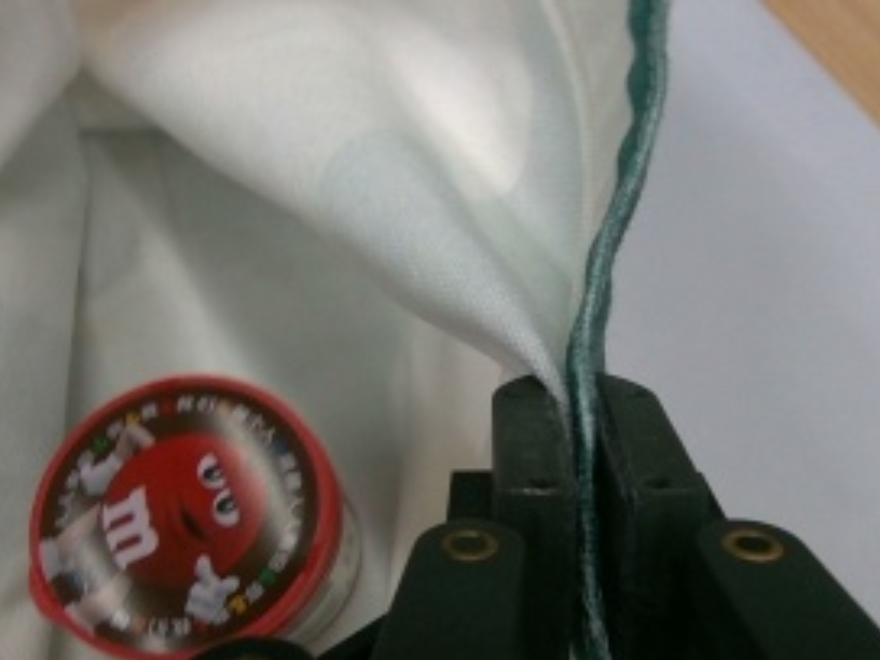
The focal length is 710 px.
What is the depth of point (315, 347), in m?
0.245
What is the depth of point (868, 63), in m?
0.345
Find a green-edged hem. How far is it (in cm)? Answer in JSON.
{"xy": [583, 428], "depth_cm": 9.8}
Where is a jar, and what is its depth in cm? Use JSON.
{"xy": [186, 519], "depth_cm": 15.0}
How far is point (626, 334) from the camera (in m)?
0.261
